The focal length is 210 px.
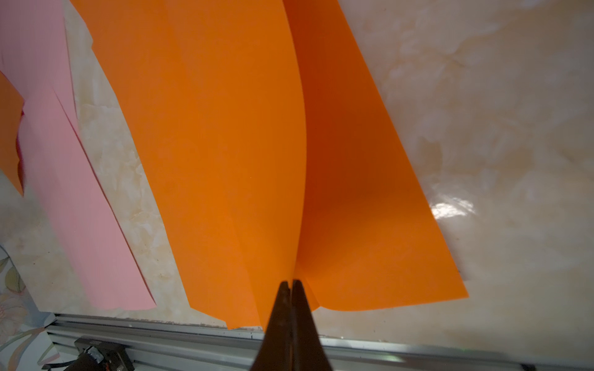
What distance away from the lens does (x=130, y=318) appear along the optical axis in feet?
1.101

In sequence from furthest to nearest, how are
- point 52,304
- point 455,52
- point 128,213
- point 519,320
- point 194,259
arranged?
point 52,304 > point 128,213 > point 194,259 > point 519,320 > point 455,52

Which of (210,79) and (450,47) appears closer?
(450,47)

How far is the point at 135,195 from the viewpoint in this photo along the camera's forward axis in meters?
0.240

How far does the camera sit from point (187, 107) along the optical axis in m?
0.171

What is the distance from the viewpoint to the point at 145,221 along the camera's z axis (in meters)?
0.246

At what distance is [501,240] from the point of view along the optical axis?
0.115m

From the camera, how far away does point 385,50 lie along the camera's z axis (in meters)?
0.113

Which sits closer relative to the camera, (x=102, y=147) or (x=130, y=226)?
(x=102, y=147)

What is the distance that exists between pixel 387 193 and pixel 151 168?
0.220 metres

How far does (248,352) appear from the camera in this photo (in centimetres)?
23.7

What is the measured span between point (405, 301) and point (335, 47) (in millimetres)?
162

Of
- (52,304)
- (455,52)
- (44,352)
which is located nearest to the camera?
(455,52)

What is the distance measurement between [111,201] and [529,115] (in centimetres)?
38.3

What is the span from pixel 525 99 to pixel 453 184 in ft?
0.152

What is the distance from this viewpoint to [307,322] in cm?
7.0

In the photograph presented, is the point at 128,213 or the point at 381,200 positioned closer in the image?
the point at 381,200

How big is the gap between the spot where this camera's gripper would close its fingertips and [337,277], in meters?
0.076

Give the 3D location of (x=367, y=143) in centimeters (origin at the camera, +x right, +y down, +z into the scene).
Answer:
(4.7, -2.0, 12.6)

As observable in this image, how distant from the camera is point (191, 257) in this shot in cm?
22.4

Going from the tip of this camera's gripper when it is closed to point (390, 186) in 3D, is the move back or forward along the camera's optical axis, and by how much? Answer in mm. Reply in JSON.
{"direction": "forward", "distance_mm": 32}

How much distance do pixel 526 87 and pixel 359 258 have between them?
0.400 ft

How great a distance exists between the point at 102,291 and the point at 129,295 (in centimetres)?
8.1

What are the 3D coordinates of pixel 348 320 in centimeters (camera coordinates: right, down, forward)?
(4.8, 10.9, 16.9)

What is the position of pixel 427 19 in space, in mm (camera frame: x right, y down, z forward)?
(69, -74, 103)

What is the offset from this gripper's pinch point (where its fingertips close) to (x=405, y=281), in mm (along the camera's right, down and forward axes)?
(77, 14, 45)

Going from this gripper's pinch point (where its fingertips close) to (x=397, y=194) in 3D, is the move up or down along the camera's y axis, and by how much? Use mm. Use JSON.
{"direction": "up", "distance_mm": 41}
